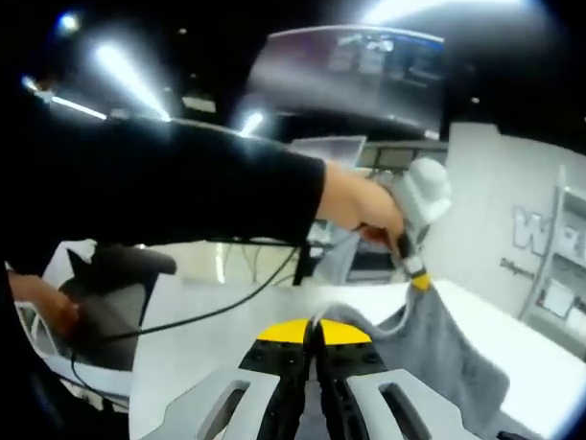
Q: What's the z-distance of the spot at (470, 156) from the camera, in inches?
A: 72.6 inches
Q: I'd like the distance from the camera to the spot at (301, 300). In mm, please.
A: 418 millimetres
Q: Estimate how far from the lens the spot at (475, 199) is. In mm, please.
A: 1774 millimetres
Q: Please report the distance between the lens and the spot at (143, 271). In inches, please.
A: 21.8 inches
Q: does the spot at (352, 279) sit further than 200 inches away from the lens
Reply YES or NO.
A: NO
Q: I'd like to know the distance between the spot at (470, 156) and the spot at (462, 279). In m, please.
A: 1.630 metres
